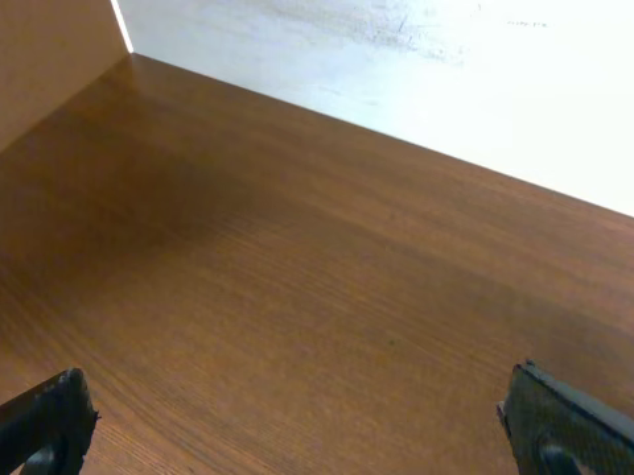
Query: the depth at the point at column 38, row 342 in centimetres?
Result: 38.6
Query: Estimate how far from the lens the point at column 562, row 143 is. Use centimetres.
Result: 45.7
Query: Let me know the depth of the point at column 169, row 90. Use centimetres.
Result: 60.8
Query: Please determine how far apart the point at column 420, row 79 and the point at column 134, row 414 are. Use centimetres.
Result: 43.9
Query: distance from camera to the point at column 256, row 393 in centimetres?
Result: 36.4
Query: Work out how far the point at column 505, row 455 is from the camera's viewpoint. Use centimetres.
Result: 34.0
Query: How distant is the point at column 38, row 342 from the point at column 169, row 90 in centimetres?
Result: 38.3
